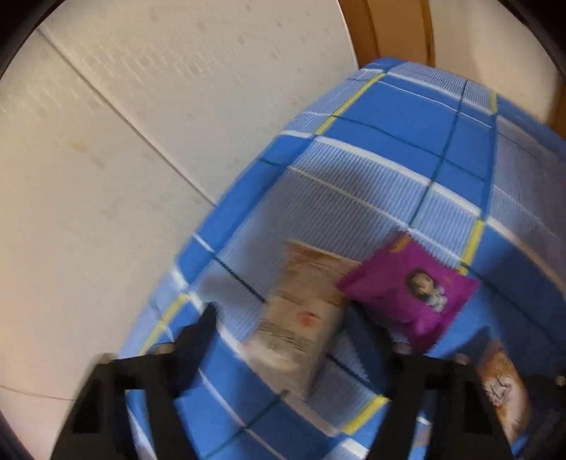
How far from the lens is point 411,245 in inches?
3.82

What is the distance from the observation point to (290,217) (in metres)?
0.159

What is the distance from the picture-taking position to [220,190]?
9.35 inches

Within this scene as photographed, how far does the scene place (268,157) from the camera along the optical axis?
193 mm

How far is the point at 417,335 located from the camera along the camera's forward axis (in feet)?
0.271

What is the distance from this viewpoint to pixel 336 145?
0.549 ft

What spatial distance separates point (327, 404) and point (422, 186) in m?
0.159

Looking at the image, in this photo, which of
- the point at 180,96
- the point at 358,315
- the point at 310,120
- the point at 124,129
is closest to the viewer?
the point at 358,315

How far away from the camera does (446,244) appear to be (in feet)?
0.362

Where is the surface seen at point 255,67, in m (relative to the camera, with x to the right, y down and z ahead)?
(-0.027, -0.194, 0.176)

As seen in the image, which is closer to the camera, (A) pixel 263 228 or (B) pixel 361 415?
(B) pixel 361 415

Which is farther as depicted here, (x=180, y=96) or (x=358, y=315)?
(x=180, y=96)

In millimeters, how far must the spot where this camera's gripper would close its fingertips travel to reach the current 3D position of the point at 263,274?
27

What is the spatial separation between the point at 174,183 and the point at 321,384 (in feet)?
0.686

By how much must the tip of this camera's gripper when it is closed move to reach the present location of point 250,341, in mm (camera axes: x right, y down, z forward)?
(-18, 24, -8)

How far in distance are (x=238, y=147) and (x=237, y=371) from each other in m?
0.218

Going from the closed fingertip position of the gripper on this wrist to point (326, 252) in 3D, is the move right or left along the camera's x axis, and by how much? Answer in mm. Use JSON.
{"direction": "right", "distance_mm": 29}

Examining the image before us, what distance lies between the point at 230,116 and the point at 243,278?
0.544ft

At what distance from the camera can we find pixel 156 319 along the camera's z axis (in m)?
0.169

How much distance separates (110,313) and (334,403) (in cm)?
24.4

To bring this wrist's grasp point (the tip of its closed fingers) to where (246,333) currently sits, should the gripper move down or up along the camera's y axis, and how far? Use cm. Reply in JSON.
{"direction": "down", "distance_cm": 2.4}

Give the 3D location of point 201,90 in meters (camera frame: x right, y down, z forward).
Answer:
(-0.075, -0.146, 0.155)

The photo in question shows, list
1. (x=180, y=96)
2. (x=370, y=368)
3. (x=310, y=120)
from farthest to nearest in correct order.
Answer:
(x=310, y=120) → (x=180, y=96) → (x=370, y=368)

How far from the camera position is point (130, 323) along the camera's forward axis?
0.214m

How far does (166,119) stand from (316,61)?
225mm

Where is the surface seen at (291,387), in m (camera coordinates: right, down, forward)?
(0.006, 0.086, 0.113)
